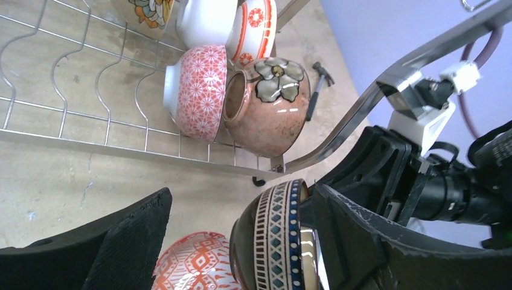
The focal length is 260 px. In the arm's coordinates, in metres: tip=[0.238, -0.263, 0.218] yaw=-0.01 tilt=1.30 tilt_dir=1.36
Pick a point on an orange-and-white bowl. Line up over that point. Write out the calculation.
Orange-and-white bowl: pixel (249, 43)
Going straight down, the gripper lands at: (148, 225)
Offset right in the image ≈ 0.063 m
Offset up in the image ≈ 0.226 m
Image right, in the arm's axes = (cos(yaw), sin(yaw)) = (cos(-0.01), sin(-0.01)) = (1.000, -0.010)
Image up, in the arm's axes = (-sin(yaw), cos(yaw)) = (0.010, 1.000)
Move = offset right * image right + offset up * image up = 0.063 * (1.000, -0.010) + 0.226 * (0.010, 1.000) = (0.065, 0.225) m
Goal = tip + move = (0.238, -0.263) + (0.065, 0.225) = (0.303, -0.038) m
Length of the move = sqrt(0.065^2 + 0.225^2) = 0.234 m
Already lined up (within 0.02 m)? 0.234 >= 0.02, so no
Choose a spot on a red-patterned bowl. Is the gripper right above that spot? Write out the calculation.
Red-patterned bowl: pixel (192, 265)
Going straight down, the gripper lands at: (148, 225)
Offset right in the image ≈ 0.055 m
Offset up in the image ≈ -0.043 m
Image right, in the arm's axes = (cos(yaw), sin(yaw)) = (cos(-0.01), sin(-0.01)) = (1.000, -0.010)
Image up, in the arm's axes = (-sin(yaw), cos(yaw)) = (0.010, 1.000)
Move = offset right * image right + offset up * image up = 0.055 * (1.000, -0.010) + (-0.043) * (0.010, 1.000) = (0.055, -0.044) m
Goal = tip + move = (0.238, -0.263) + (0.055, -0.044) = (0.293, -0.307) m
Length of the move = sqrt(0.055^2 + (-0.044)^2) = 0.070 m
Lined up (within 0.02 m)? 0.070 >= 0.02, so no
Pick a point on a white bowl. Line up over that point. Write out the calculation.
White bowl: pixel (205, 19)
Going straight down, the gripper lands at: (148, 225)
Offset right in the image ≈ -0.003 m
Offset up in the image ≈ 0.220 m
Image right, in the arm's axes = (cos(yaw), sin(yaw)) = (cos(-0.01), sin(-0.01)) = (1.000, -0.010)
Image up, in the arm's axes = (-sin(yaw), cos(yaw)) = (0.010, 1.000)
Move = offset right * image right + offset up * image up = -0.003 * (1.000, -0.010) + 0.220 * (0.010, 1.000) = (-0.001, 0.220) m
Goal = tip + move = (0.238, -0.263) + (-0.001, 0.220) = (0.237, -0.043) m
Length of the move = sqrt((-0.001)^2 + 0.220^2) = 0.220 m
Already lined up (within 0.02 m)? 0.220 >= 0.02, so no
